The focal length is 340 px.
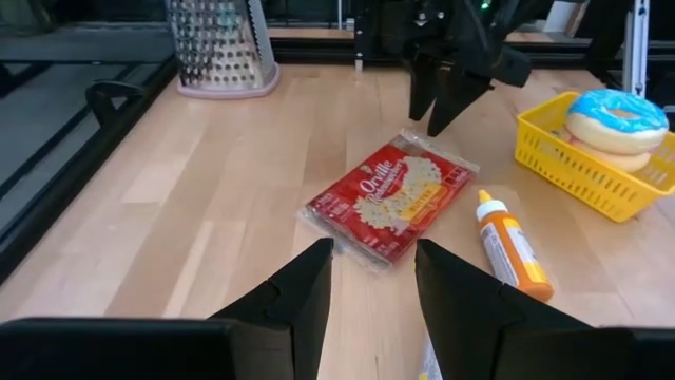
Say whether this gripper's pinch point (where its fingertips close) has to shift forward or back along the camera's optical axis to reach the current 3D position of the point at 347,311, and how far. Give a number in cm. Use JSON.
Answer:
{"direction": "forward", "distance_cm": 16.4}

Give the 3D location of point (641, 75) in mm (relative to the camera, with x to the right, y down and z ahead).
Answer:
(458, -179, 514)

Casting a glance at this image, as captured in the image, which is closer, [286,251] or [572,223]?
[286,251]

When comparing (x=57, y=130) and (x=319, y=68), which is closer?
(x=319, y=68)

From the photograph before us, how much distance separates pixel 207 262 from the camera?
30.5 cm

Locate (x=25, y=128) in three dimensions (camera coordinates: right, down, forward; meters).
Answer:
(-1.769, -0.366, 1.900)

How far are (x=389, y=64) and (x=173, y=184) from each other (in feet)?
1.34

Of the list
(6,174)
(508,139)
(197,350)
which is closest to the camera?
(197,350)

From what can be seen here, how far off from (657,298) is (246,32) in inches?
21.01

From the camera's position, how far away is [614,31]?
547mm

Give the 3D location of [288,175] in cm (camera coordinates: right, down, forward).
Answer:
(-6.0, -2.0, 39.0)

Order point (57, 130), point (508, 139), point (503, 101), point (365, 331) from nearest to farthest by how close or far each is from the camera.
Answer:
1. point (365, 331)
2. point (508, 139)
3. point (503, 101)
4. point (57, 130)

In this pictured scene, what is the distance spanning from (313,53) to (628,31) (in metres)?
0.50

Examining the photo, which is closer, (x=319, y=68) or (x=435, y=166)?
(x=435, y=166)

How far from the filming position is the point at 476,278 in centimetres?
7.7

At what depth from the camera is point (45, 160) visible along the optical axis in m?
1.71

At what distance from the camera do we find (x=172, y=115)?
47.8 centimetres

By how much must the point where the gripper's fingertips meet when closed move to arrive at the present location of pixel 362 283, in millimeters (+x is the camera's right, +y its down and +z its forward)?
(8, 58, 182)

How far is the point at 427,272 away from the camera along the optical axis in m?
0.09

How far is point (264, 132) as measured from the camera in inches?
17.75

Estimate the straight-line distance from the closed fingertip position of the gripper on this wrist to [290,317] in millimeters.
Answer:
54

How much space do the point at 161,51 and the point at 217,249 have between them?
290.4cm

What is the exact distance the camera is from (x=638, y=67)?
1.686 ft

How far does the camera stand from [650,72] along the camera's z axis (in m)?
0.60

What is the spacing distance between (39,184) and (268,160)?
177.6cm

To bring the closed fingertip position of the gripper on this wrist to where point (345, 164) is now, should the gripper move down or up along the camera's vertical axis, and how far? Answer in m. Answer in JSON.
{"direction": "up", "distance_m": 0.054}

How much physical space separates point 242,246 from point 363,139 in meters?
0.21
